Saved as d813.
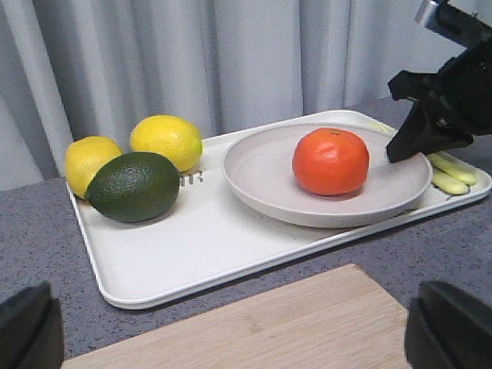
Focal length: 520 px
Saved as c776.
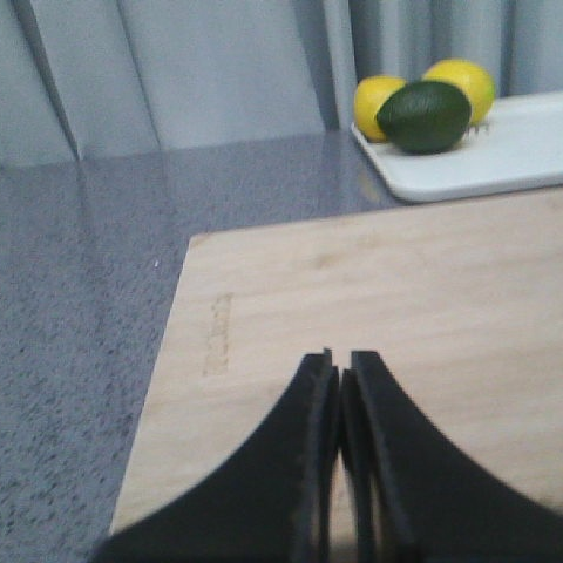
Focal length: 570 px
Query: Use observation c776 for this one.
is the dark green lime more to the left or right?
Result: Right.
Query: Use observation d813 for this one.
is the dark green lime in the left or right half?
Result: Left.
